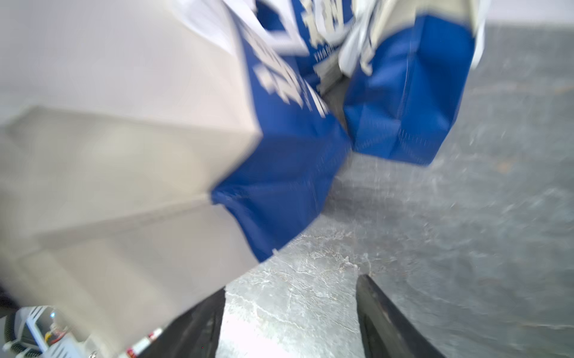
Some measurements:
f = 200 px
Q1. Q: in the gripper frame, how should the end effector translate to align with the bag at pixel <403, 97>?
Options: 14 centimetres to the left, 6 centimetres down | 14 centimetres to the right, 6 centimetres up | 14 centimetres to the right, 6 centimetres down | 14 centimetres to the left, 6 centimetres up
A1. 14 centimetres to the right, 6 centimetres up

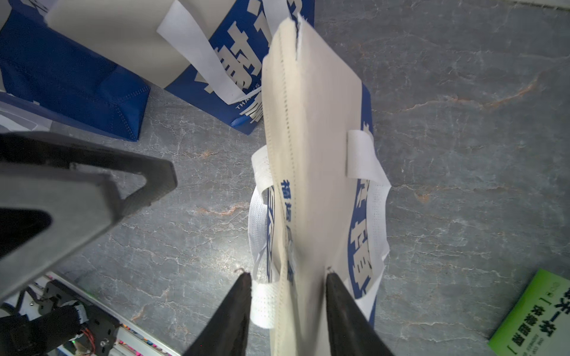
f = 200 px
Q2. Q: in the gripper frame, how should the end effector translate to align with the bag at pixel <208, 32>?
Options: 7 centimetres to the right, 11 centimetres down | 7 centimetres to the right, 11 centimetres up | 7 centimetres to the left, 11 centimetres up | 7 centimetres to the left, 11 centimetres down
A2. 7 centimetres to the left, 11 centimetres up

